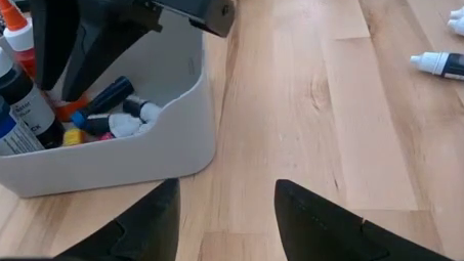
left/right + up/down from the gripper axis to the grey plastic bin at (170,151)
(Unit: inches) Left by 1.2 inches, down by 1.2 inches.
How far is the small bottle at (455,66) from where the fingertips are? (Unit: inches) 10.0 inches.
